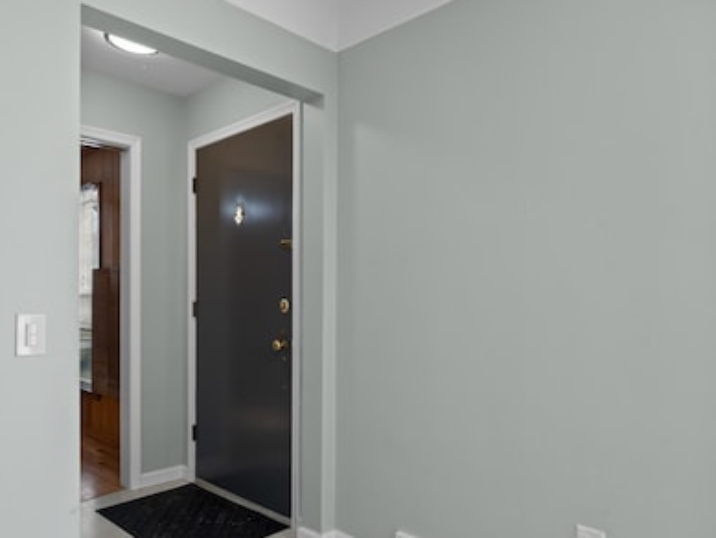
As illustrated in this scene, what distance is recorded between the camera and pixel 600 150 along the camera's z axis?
75.2 inches

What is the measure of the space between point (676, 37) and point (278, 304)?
80.3 inches

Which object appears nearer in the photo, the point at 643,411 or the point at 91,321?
the point at 643,411

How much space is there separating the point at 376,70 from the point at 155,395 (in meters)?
2.37

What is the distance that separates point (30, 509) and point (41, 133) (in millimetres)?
1178

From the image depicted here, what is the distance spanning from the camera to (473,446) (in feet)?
7.08

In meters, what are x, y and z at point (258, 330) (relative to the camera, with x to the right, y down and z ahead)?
(-0.57, 0.36, 3.12)

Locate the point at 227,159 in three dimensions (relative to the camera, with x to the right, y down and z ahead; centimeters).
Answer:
(-80, -66, 340)

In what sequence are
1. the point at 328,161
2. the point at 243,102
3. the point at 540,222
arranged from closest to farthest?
the point at 540,222 < the point at 328,161 < the point at 243,102

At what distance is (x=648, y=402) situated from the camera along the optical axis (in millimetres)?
1760

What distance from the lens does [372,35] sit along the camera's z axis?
2.62m

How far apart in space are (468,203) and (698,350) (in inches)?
36.6

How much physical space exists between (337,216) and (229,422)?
1469mm

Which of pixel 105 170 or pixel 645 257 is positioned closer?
pixel 645 257

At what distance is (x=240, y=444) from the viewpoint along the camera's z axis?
126 inches

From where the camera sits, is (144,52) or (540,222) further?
(144,52)

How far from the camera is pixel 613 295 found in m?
1.85

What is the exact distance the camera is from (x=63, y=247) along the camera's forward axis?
1.76 meters

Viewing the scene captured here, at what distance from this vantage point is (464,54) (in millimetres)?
2287

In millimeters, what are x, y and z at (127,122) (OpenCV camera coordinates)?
(-1432, -899, 3442)

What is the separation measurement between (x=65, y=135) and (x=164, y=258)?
1.89 meters

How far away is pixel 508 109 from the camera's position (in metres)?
2.14

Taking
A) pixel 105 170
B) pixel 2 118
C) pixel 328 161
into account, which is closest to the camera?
pixel 2 118
